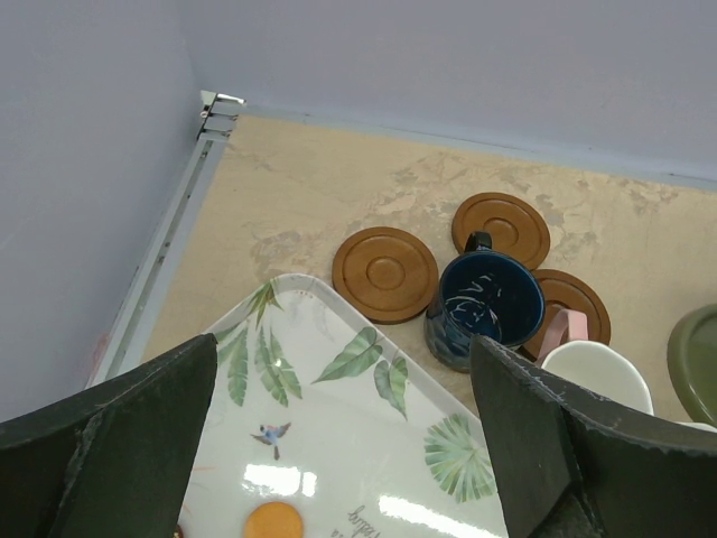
Query: In screen terms, is the leaf-patterned tray at pixel (327, 425) up or down from the orange round biscuit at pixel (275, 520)? Answer in JSON.
Result: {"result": "up"}
Query: Horizontally, is the gripper to the left or right of the orange round biscuit in the frame? Answer in JSON.
Result: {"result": "right"}
Query: Left or right: which lateral move takes the gripper away from the leaf-patterned tray at pixel (327, 425)? Answer in JSON.
Result: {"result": "right"}
